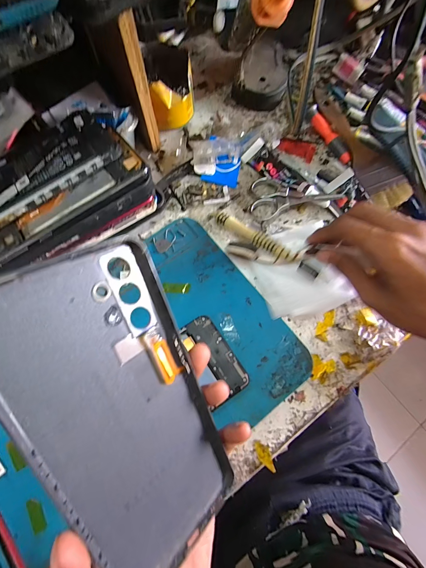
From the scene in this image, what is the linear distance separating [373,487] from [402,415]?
32.57 inches

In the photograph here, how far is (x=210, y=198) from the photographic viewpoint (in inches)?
11.57

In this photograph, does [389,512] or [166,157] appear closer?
[166,157]

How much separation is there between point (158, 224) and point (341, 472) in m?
0.45

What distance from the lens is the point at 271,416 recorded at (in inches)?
8.86

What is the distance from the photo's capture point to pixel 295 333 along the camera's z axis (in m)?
0.25

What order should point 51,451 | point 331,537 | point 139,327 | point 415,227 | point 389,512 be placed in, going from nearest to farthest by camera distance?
point 51,451 → point 139,327 → point 415,227 → point 331,537 → point 389,512

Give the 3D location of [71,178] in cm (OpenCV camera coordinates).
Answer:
(-10.9, -8.2, 20.7)

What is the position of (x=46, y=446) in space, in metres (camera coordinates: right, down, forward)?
(-0.063, 0.061, 0.101)

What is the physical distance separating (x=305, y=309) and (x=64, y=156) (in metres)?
0.24

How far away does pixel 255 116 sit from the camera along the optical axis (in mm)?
332

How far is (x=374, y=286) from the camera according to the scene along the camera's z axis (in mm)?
206

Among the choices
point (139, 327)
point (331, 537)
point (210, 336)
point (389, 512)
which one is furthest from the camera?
point (389, 512)

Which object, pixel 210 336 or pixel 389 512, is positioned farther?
pixel 389 512

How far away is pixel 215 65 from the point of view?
1.173 ft

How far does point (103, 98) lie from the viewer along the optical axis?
25.6 centimetres

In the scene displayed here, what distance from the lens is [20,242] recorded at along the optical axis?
0.20 metres

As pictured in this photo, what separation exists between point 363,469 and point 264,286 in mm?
381

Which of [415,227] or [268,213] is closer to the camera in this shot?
[415,227]

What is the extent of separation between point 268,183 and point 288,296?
0.439 feet

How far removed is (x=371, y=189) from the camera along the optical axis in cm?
27.9

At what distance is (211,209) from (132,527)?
0.26 m

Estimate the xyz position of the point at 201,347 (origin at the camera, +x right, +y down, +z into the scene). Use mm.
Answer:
(-6, 35, 149)
